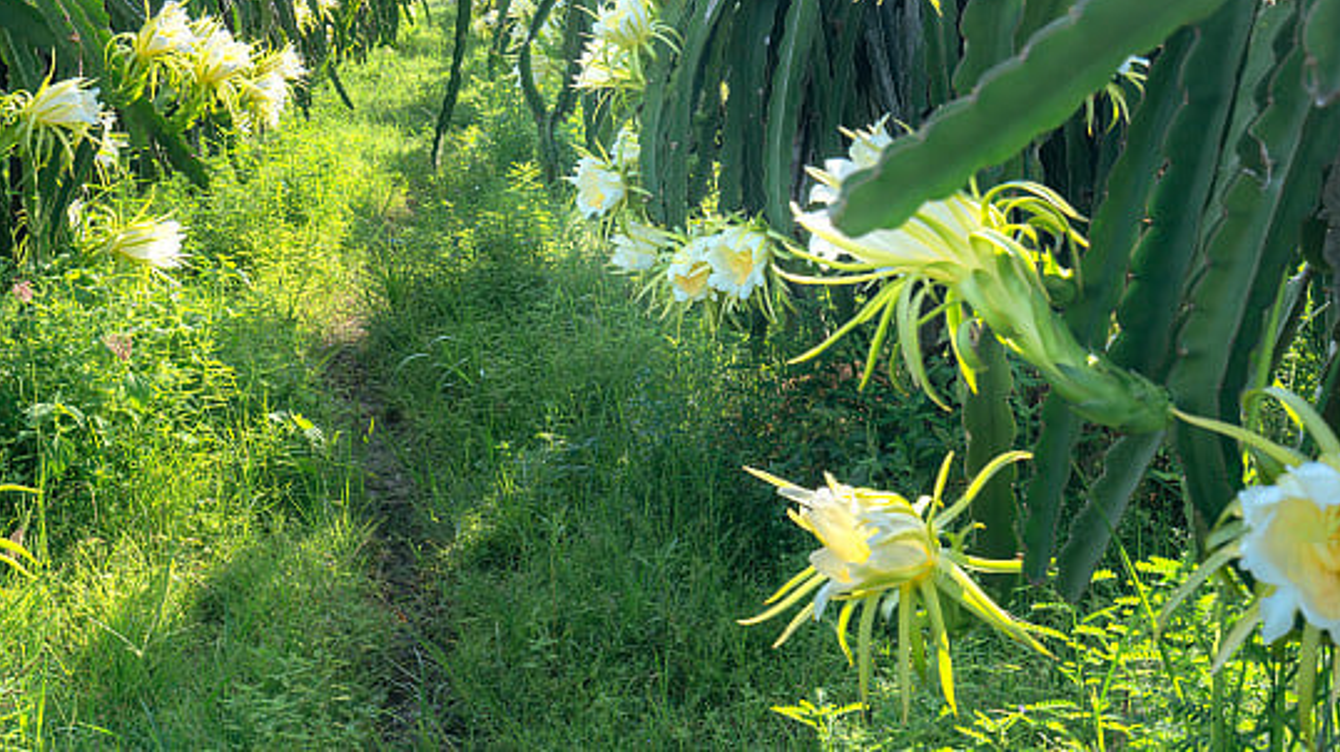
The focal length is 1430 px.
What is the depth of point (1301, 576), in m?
0.804
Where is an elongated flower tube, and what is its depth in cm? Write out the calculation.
Location: (972, 282)
Edge pixels: (813, 192), (1166, 402)
Size in the image = sqrt((1166 - 813)**2 + (402 - 192)**2) = 411 px
Real size ~ 26.5 cm
Depth = focal length * real size / size in the image = 1430 * 26.5 / 411 = 92.2 cm
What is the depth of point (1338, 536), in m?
0.817
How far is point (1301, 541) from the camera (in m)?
0.808
